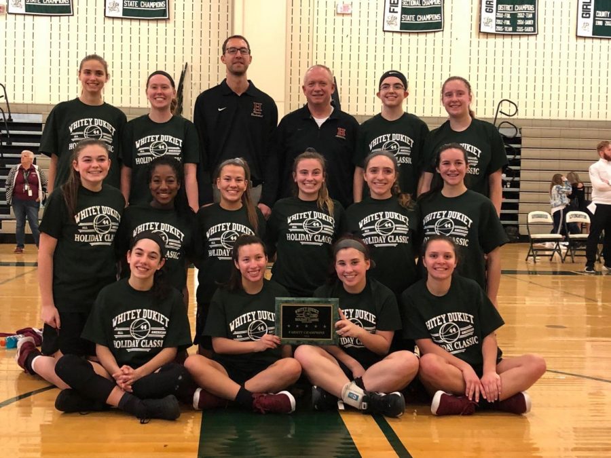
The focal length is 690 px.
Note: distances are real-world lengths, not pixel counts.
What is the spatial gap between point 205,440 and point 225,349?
61 cm

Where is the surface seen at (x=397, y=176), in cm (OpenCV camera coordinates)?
(51, -29, 382)

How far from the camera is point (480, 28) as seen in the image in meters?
13.7

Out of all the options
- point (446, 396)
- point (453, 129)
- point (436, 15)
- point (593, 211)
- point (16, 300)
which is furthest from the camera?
point (436, 15)

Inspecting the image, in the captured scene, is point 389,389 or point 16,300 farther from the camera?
point 16,300

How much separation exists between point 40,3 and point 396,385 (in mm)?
11786

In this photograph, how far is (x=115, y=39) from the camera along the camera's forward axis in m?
12.8

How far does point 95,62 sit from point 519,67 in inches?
454

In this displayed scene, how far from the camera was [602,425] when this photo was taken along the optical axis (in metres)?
3.14

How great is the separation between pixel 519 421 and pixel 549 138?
12.0m

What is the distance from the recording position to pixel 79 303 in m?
3.55

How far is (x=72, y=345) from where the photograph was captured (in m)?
3.56

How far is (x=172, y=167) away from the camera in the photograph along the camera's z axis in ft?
12.1

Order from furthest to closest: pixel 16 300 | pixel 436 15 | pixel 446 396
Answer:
1. pixel 436 15
2. pixel 16 300
3. pixel 446 396

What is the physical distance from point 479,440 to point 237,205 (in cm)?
175

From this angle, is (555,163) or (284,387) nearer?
(284,387)

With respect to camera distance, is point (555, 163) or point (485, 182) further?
point (555, 163)

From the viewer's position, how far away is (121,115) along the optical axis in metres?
4.16

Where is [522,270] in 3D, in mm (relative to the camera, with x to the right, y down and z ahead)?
(3037, 580, 9727)

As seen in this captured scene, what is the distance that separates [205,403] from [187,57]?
1048 cm

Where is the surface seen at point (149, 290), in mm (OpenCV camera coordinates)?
(-769, 305, 3430)

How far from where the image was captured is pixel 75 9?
41.7 ft

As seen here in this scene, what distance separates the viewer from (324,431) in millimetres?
2992
